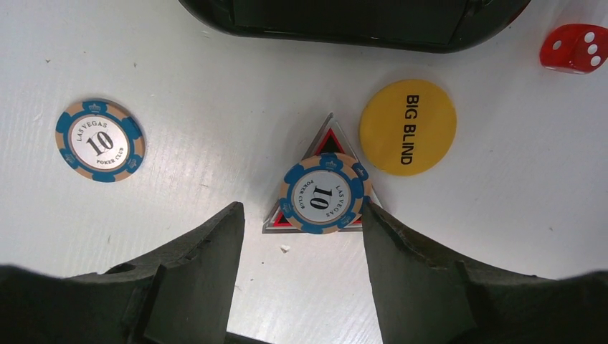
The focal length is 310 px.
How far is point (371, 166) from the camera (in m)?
0.160
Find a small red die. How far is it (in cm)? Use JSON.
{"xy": [573, 47], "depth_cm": 12.9}
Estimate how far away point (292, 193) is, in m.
0.136
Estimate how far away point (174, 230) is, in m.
0.168
